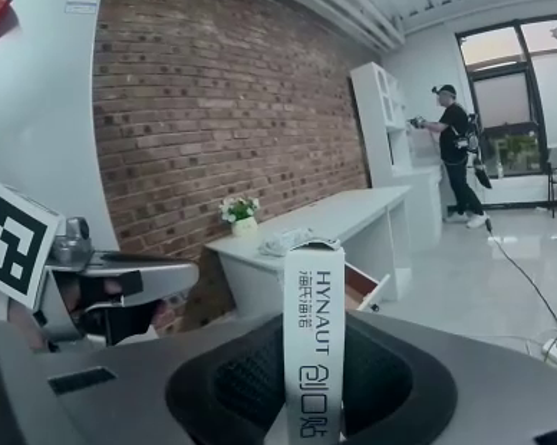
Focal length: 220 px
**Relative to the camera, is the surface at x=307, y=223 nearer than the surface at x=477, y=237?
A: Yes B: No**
A

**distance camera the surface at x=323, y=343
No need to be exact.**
0.1 meters

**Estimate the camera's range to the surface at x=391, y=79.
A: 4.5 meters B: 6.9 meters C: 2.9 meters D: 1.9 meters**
D

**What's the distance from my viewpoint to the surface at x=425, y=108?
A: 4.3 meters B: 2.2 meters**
B

